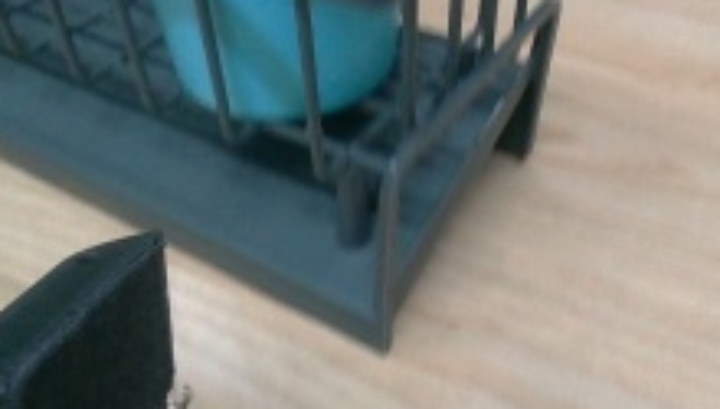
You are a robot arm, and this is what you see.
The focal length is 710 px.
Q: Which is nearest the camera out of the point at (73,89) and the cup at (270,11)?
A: the cup at (270,11)
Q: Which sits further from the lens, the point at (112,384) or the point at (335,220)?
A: the point at (335,220)
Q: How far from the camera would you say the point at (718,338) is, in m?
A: 0.182 m
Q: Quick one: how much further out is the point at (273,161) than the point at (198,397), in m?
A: 0.031 m
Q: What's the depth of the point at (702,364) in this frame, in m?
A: 0.177 m
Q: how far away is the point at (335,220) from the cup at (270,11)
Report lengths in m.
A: 0.058 m
